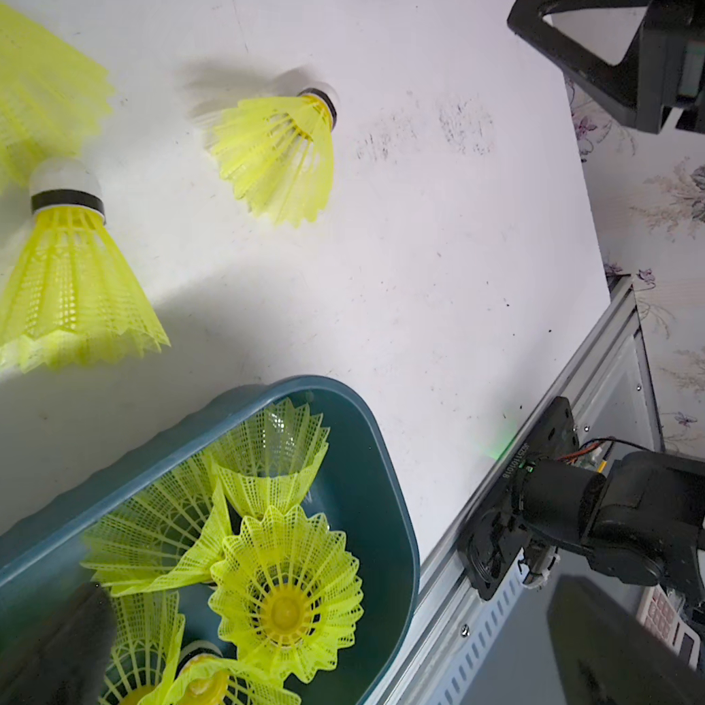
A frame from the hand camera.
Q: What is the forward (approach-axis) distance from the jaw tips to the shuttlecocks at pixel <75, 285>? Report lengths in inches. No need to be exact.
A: Measured along the approach axis, the fingertips are short of the shuttlecocks at pixel <75, 285> by 4 inches.
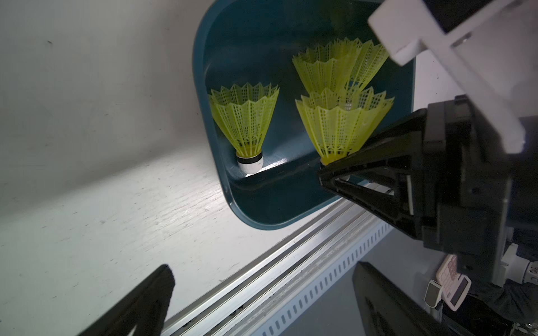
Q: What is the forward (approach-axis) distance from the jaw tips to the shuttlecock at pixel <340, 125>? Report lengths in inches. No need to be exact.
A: Measured along the approach axis, the fingertips are short of the shuttlecock at pixel <340, 125> by 3 inches.
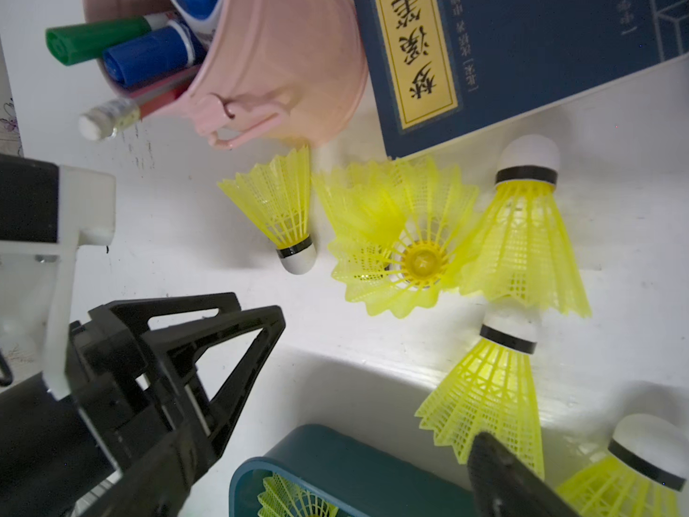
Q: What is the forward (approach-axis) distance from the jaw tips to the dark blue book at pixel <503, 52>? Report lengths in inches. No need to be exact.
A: Measured along the approach axis, the fingertips are short of the dark blue book at pixel <503, 52> by 5 inches.
